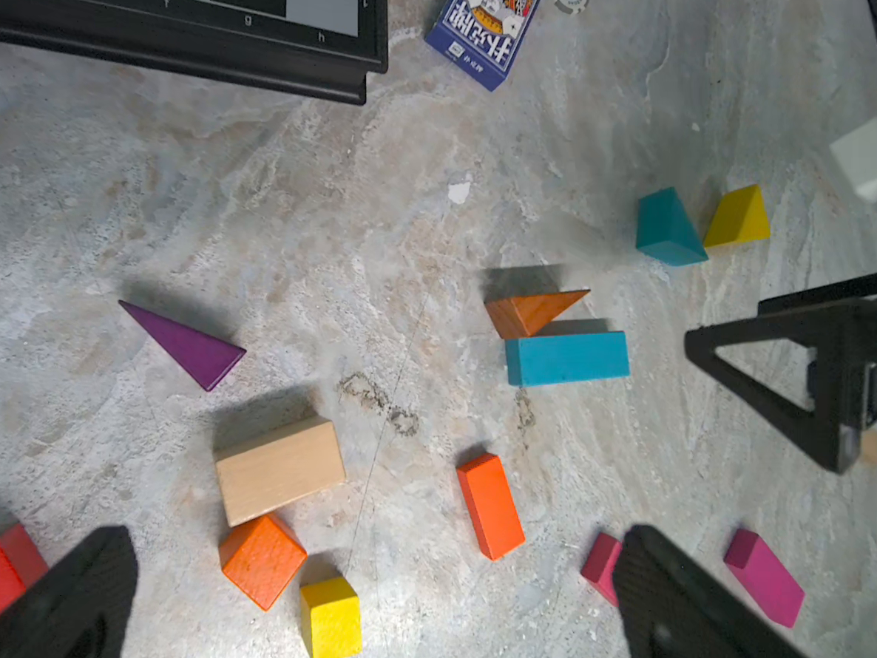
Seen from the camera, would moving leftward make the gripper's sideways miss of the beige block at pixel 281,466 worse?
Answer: no
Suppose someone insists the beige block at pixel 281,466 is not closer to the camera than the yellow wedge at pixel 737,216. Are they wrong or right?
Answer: wrong
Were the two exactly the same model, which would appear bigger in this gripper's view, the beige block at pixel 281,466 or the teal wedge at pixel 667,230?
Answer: the beige block
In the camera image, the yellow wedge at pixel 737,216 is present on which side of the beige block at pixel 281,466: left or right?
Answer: right
